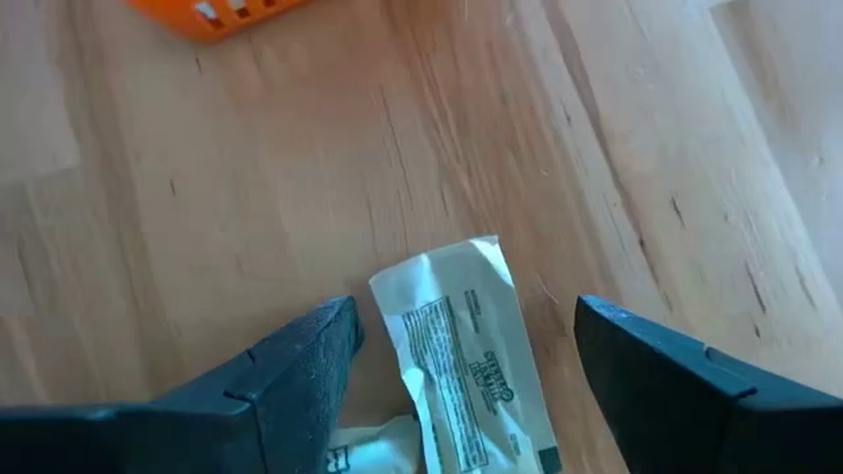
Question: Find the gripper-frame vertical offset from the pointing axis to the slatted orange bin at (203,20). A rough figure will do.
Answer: 69 millimetres up

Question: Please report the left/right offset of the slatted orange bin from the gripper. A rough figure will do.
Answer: 64 millimetres to the left

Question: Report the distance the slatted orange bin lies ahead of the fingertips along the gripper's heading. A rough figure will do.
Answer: About 17 millimetres

